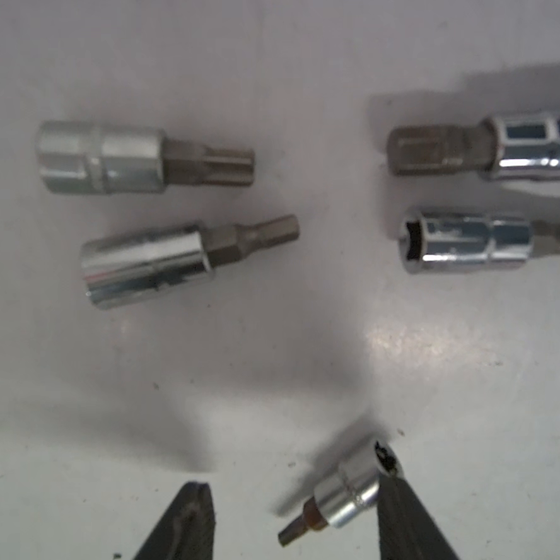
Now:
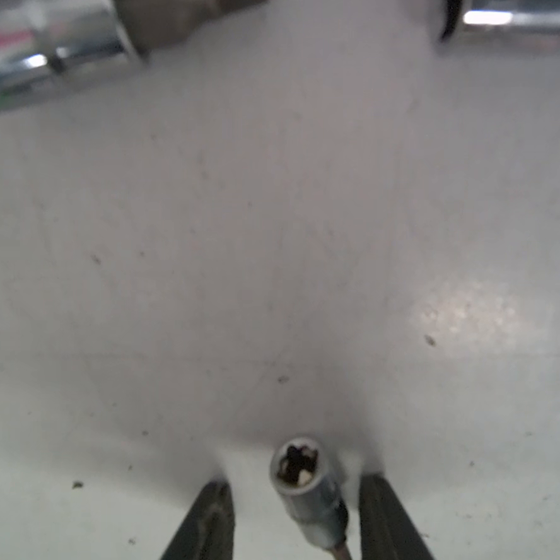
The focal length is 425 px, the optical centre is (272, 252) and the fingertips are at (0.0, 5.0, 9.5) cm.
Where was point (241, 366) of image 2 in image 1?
[260, 456]
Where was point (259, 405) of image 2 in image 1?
[271, 484]
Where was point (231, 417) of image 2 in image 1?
[249, 494]
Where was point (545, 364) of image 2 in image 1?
[483, 444]
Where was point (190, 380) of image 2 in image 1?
[220, 468]
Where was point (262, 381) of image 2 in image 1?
[275, 467]
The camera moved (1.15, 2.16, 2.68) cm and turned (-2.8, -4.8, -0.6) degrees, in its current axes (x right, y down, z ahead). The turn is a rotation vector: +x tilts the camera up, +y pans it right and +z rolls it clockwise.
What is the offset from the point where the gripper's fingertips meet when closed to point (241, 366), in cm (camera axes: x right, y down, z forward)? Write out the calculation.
Match in image 1: (260, 456)
Lens distortion: small, but non-square pixels can throw off triangulation
Depth by eye ≈ 7.7 cm
Right of the camera ≈ -0.6 cm
Down from the camera ≈ 1.9 cm
From the fingertips = (right, down, depth) − fingertips = (-0.6, 1.9, 7.7) − (0.0, 5.0, 9.5) = (-0.6, -3.1, -1.8) cm
If I closed now, would that point be between the fingertips? no
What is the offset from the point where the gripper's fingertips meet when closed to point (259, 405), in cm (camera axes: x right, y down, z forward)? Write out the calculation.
Match in image 1: (271, 484)
Lens distortion: small, but non-square pixels can throw off triangulation
Depth by eye ≈ 8.2 cm
Right of the camera = (x − centre x) × depth ÷ focal length = (259 − 272) × 8.2 ÷ 425 = -0.3 cm
Down from the camera = (y − centre y) × depth ÷ focal length = (405 − 252) × 8.2 ÷ 425 = 3.0 cm
From the fingertips = (right, down, depth) − fingertips = (-0.3, 3.0, 8.2) − (0.0, 5.0, 9.5) = (-0.3, -2.0, -1.3) cm
If I closed now, would that point be between the fingertips? no
